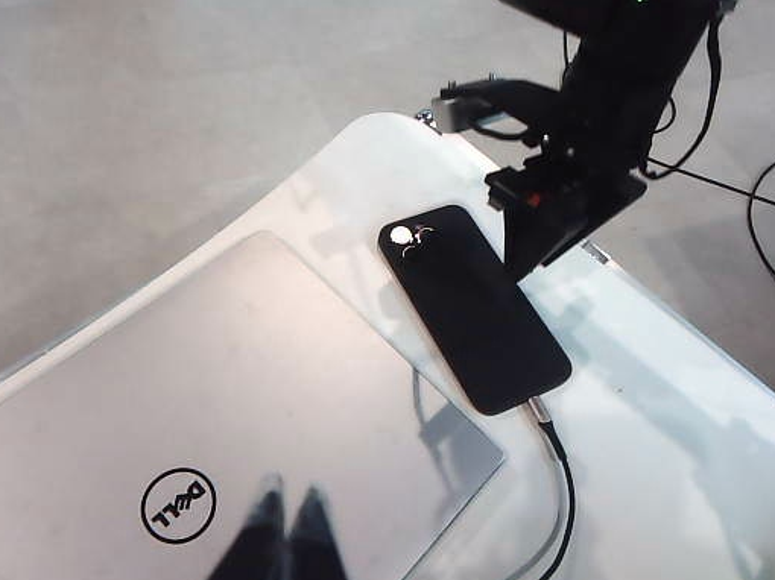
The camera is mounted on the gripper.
How far must I translate sideways so my jaws align with the phone located at (474,307)?
Options: 9 cm to the left | 9 cm to the right
9 cm to the right
How far must I translate sideways so my jaws align with the closed silver laptop located at (180,438)?
Options: 10 cm to the left | 10 cm to the right
10 cm to the left
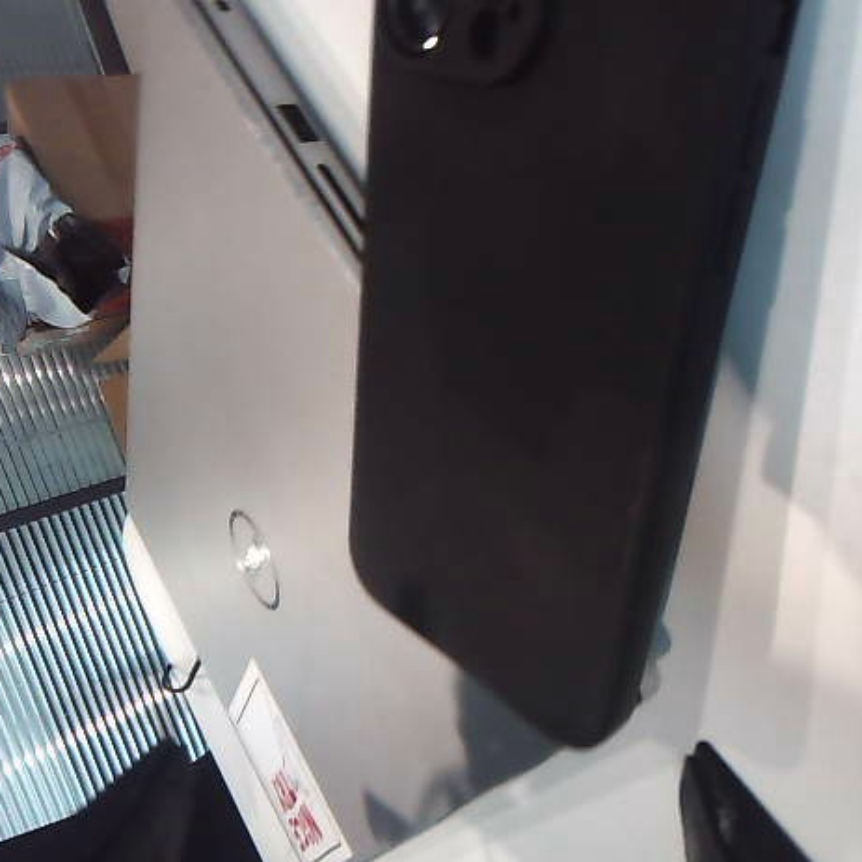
How far must I translate sideways so my jaws align with the silver Dell laptop located at (237,468)?
Options: 10 cm to the right | 10 cm to the left
10 cm to the left
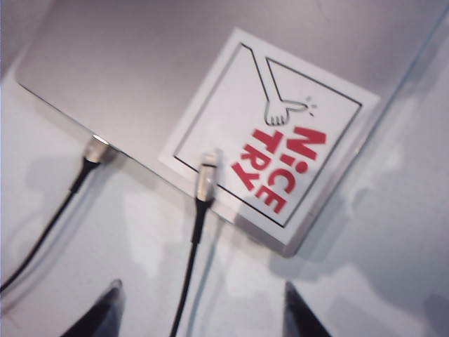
How far must I translate sideways so my jaws align with the laptop located at (141,63)?
Options: 5 cm to the left | 5 cm to the right
5 cm to the left
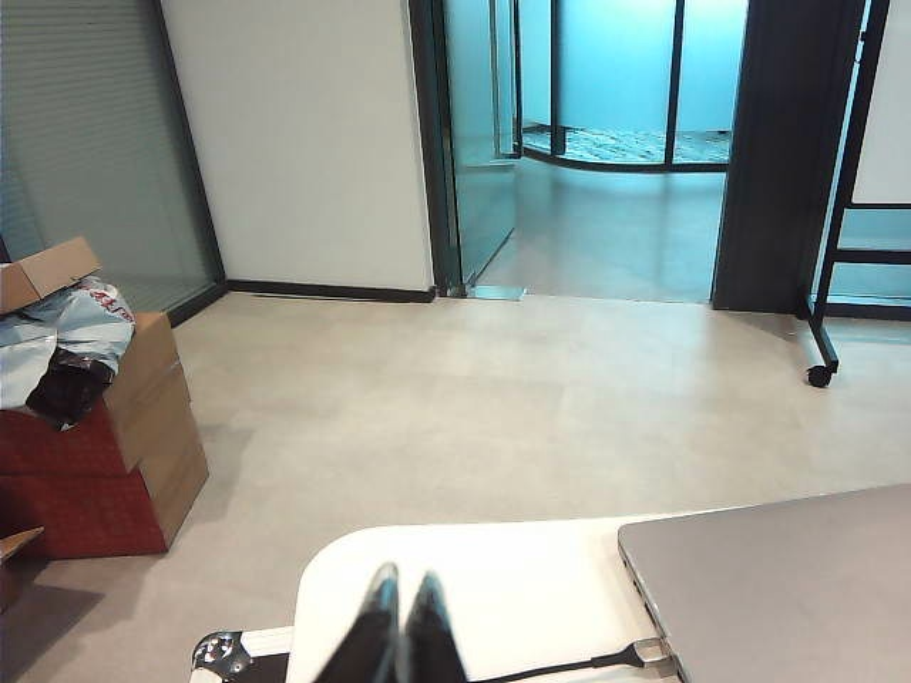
How far must I translate sideways so my jaws align with the silvery plug located at (652,653)?
Options: 10 cm to the right | 10 cm to the left
10 cm to the right
